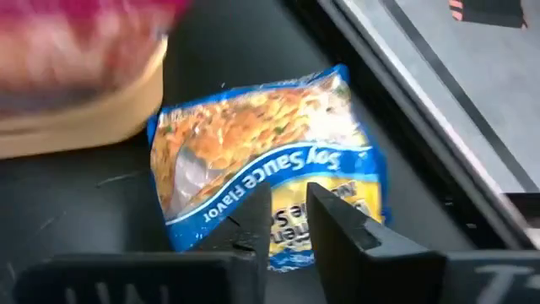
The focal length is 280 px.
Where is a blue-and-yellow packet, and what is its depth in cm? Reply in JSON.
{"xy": [274, 133], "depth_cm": 15.1}
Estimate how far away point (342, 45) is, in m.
0.203
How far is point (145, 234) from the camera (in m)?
0.159
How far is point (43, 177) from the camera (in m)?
0.154
